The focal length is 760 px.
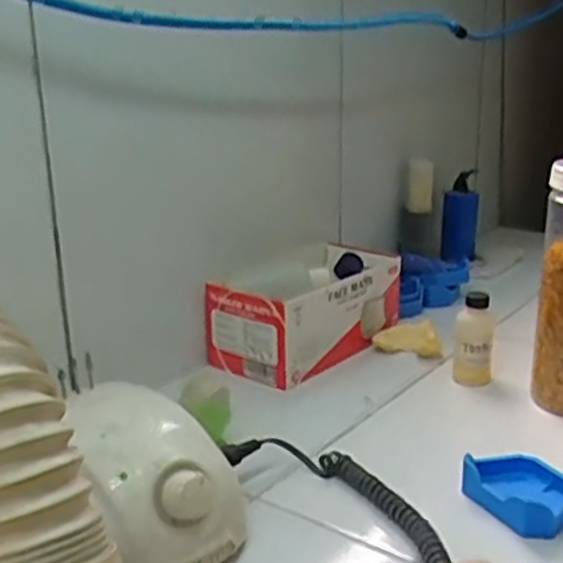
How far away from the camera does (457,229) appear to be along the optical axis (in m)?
1.14

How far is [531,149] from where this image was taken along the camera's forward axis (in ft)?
4.01

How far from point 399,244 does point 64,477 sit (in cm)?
83.3

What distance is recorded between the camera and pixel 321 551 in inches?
19.32

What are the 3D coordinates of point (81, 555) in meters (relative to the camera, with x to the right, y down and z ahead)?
(-0.073, 0.100, 0.276)

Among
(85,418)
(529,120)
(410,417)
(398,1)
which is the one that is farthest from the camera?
(529,120)

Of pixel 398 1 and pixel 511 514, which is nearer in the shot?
pixel 511 514

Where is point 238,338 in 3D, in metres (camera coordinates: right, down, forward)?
(-0.041, 0.055, 0.728)

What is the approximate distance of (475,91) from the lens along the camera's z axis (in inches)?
42.72

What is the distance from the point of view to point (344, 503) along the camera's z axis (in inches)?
20.91

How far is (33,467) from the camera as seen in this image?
0.28m

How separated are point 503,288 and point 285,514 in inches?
24.25

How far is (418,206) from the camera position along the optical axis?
103.8 centimetres

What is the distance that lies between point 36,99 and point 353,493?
1.216ft

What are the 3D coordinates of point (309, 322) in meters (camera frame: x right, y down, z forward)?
(0.026, 0.039, 0.712)

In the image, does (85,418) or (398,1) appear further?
(398,1)

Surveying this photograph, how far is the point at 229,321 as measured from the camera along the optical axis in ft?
2.41

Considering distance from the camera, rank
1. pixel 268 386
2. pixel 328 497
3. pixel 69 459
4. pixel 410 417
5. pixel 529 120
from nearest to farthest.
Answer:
pixel 69 459 < pixel 328 497 < pixel 410 417 < pixel 268 386 < pixel 529 120

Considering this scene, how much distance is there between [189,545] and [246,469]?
117 mm

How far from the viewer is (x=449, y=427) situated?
640 mm

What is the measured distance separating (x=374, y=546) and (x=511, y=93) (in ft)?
2.84

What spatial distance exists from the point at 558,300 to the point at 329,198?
393mm

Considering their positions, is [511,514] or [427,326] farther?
[427,326]
